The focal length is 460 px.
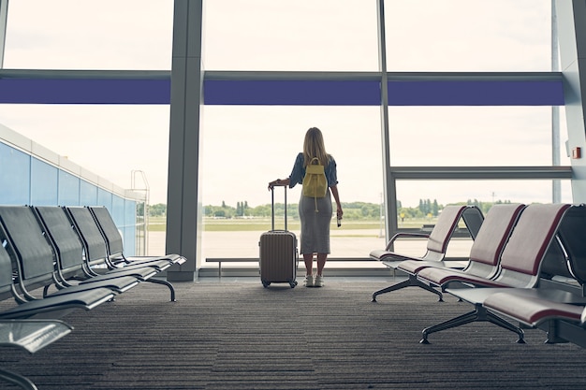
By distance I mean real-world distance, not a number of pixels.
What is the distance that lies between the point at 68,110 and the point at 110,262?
8.60 feet

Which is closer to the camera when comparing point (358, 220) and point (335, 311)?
point (335, 311)

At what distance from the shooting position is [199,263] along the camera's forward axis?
498 cm

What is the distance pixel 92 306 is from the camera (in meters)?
1.73

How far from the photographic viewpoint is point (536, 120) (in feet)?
17.4

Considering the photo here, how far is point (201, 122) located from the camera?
16.4 ft

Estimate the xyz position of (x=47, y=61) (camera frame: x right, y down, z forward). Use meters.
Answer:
(-2.65, -1.44, 4.98)

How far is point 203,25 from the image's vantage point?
503 cm

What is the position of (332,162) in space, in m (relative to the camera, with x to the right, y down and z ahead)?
(0.37, -0.31, 4.32)

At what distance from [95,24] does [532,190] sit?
5222mm

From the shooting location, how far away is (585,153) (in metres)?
4.78

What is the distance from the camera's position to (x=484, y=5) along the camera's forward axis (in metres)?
5.39

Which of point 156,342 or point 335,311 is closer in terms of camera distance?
point 156,342

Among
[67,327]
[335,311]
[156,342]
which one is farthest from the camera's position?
[335,311]

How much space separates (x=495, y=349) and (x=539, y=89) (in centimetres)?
396

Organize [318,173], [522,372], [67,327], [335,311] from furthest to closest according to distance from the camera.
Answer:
[318,173] > [335,311] > [522,372] > [67,327]

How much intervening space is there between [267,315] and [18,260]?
4.75 feet

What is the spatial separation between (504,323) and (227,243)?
3.28 meters

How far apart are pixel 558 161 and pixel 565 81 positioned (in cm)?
87

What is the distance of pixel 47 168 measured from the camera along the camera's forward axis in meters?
5.32

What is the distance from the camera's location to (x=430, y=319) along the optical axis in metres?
2.84

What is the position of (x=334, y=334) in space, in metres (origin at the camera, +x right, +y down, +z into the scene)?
(0.22, 0.74, 2.45)

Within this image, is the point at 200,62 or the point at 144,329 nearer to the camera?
the point at 144,329
